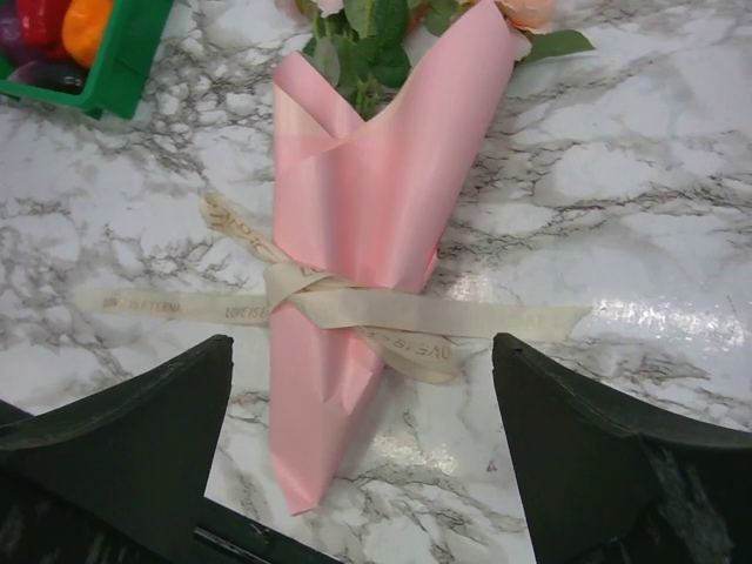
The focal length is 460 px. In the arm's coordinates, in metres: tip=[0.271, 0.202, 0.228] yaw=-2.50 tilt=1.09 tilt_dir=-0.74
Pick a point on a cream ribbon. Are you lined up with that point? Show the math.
Cream ribbon: at (405, 328)
Going straight down, the gripper lands at: (470, 359)
Gap right in the image ≈ -0.033 m
Gap up in the image ≈ 0.021 m
Image right, in the arm's axes = (cos(yaw), sin(yaw)) = (cos(-2.50), sin(-2.50)) = (-0.801, -0.598)
Image up, in the arm's axes = (-sin(yaw), cos(yaw)) = (0.598, -0.801)
Move = gap right × image right + gap up × image up = -0.033 × (-0.801, -0.598) + 0.021 × (0.598, -0.801) = (0.039, 0.003) m
Goal = tip + move = (0.271, 0.202) + (0.039, 0.003) = (0.310, 0.205) m
Length of the move = √(0.039² + 0.003²) = 0.039 m
Lined up (within 0.02 m)? 0.039 ≥ 0.02, so no
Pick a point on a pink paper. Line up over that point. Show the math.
Pink paper: at (367, 193)
Going straight down, the gripper lands at: (470, 359)
Gap right in the image ≈ -0.057 m
Gap up in the image ≈ 0.117 m
Image right, in the arm's axes = (cos(yaw), sin(yaw)) = (cos(-2.50), sin(-2.50)) = (-0.801, -0.598)
Image up, in the arm's axes = (-sin(yaw), cos(yaw)) = (0.598, -0.801)
Move = gap right × image right + gap up × image up = -0.057 × (-0.801, -0.598) + 0.117 × (0.598, -0.801) = (0.116, -0.060) m
Goal = tip + move = (0.271, 0.202) + (0.116, -0.060) = (0.387, 0.142) m
Length of the move = √(0.116² + (-0.060)²) = 0.131 m
Lined up before moving (within 0.02 m)? 0.131 ≥ 0.02, so no
